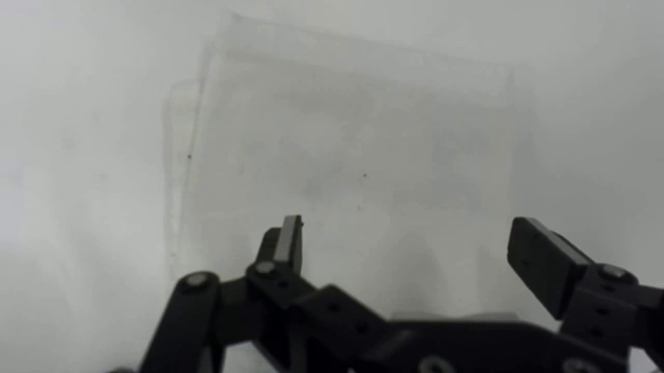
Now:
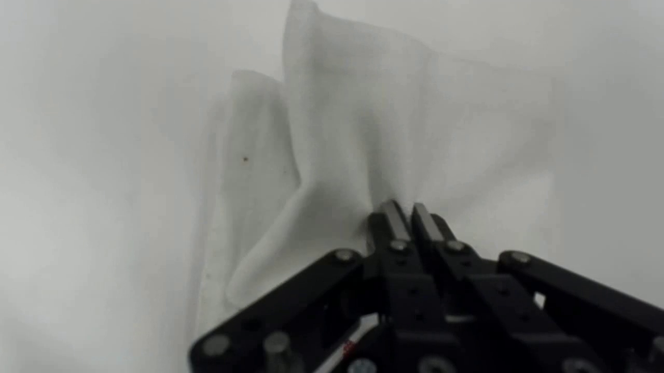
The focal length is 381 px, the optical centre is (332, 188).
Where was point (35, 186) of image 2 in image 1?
[21, 89]
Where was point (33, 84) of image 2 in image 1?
out of view
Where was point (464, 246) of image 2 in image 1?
on the gripper
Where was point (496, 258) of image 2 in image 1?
moved
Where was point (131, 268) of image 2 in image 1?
[93, 174]
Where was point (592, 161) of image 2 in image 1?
[527, 157]
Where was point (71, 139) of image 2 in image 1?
[54, 52]
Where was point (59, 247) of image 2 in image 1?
[36, 145]
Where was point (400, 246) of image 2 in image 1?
on the gripper
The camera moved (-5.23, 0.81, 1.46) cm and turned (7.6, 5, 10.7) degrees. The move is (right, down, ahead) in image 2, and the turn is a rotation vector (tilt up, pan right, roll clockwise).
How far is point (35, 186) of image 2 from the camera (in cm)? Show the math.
In image 1: (21, 89)
Lens distortion: small
Corrected for the turn = (21, 89) rotated by (-7.6, -5, -10.7) degrees = (-42, 201)
Parallax in x = -42 - 35 = -77 px
Pixels from centre = -42 - 332 = -374 px
Depth = (focal length * move right - pixels from centre * move ahead) / parallax = (381 * (-5.23) - (-374) * 1.46) / (-77) = (-1992.63 - (-546.04)) / (-77) = -1446.59 / (-77) = 18.8 cm
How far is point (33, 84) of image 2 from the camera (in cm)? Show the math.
In image 1: out of view, so can't triangulate
Depth ≈ 19.0 cm
